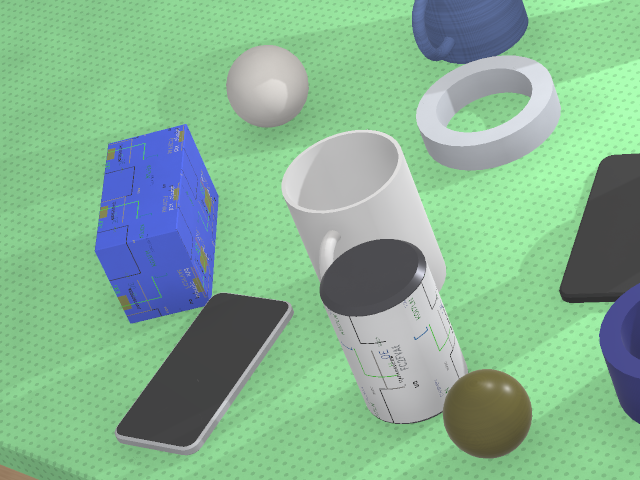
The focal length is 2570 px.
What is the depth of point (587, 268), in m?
1.790
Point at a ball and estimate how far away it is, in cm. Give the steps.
Position in the image: (267, 86)
Endpoints: (226, 86), (308, 86)
Span in pixels = 308 - 226 = 82 px
Actual span ~ 6.5 cm
Distance = focal length * actual span / span in pixels = 2570 * 6.5 / 82 = 203.7 cm
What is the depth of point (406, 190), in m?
1.785
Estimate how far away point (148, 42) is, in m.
2.208
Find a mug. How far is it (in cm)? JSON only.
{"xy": [467, 28], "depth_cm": 201.2}
